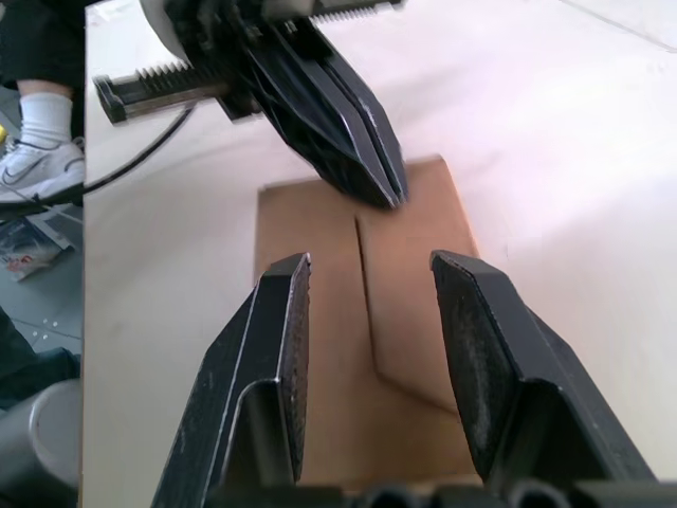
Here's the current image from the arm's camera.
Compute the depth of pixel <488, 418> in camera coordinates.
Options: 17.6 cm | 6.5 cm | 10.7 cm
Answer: 6.5 cm
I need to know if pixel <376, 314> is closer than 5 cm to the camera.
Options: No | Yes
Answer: No
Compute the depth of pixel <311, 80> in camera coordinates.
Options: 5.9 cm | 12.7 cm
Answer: 12.7 cm
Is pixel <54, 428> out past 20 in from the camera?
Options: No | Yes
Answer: No
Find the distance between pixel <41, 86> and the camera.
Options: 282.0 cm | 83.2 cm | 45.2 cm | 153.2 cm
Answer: 83.2 cm
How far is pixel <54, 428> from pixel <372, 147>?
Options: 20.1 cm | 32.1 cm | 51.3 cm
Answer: 32.1 cm
